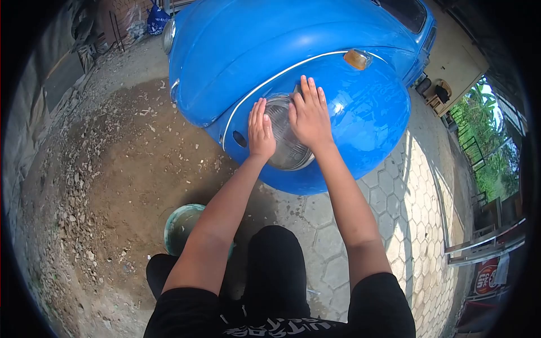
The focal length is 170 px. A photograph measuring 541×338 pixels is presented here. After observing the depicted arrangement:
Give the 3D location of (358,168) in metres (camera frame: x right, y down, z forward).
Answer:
(0.280, -0.022, 0.488)

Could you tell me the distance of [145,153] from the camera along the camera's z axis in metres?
0.893

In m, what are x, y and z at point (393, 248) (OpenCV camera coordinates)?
(0.957, 0.555, 0.984)

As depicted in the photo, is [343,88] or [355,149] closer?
[343,88]

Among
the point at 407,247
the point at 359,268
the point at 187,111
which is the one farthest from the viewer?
the point at 407,247

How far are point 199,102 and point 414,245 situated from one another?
187.9cm

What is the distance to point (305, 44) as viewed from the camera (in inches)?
15.58

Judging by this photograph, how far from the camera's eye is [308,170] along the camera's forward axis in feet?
1.786

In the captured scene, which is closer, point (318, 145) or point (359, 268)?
point (359, 268)

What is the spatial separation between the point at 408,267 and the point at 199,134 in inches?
76.19

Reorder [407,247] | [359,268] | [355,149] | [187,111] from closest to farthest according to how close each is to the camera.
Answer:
[359,268] → [355,149] → [187,111] → [407,247]

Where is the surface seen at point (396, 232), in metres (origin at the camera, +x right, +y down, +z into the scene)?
(1.019, 0.448, 1.046)

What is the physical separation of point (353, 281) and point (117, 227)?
3.725 ft

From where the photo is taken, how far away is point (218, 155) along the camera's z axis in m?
1.005

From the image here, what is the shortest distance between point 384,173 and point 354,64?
3.683 feet

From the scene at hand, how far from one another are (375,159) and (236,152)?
533 millimetres

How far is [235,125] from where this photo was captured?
61.4 cm

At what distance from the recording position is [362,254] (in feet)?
0.958

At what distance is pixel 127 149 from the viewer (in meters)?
0.861

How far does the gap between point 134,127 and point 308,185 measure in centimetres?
121.0

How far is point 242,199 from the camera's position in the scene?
38.7cm

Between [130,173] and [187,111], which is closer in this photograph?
[187,111]

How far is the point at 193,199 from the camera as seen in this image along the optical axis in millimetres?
903
